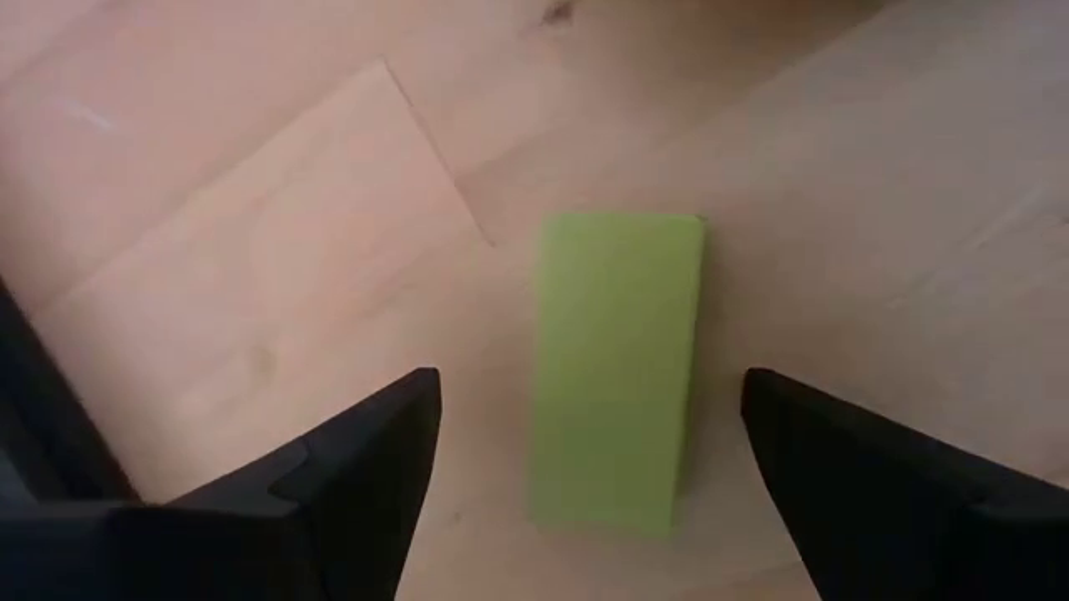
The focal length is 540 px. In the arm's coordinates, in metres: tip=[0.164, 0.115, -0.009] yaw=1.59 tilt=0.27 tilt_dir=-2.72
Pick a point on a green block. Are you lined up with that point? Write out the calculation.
Green block: pixel (617, 368)
Where the gripper would land: (588, 399)
Offset right in the picture ≈ 0.006 m
Offset up in the picture ≈ 0.008 m
Picture right, in the arm's axes = (cos(yaw), sin(yaw)) = (cos(1.59), sin(1.59)) = (-0.019, 1.000)
Picture up, in the arm's axes = (-sin(yaw), cos(yaw)) = (-1.000, -0.019)
Move = offset right × picture right + offset up × picture up = 0.006 × (-0.019, 1.000) + 0.008 × (-1.000, -0.019) = (-0.008, 0.006) m
Goal = tip + move = (0.164, 0.115) + (-0.008, 0.006) = (0.156, 0.121) m
Distance to move = √((-0.008)² + 0.006²) = 0.010 m
Lined up (within 0.02 m)? 0.010 < 0.02, so yes
